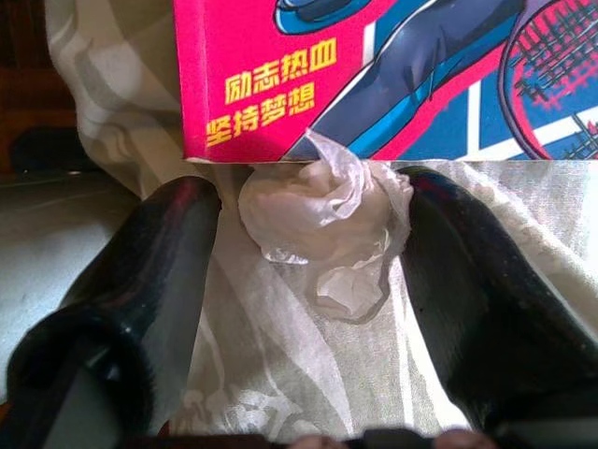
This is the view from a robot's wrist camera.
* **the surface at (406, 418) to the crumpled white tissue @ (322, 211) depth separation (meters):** 0.037
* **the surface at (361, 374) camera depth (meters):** 0.119
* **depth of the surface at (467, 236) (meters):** 0.066
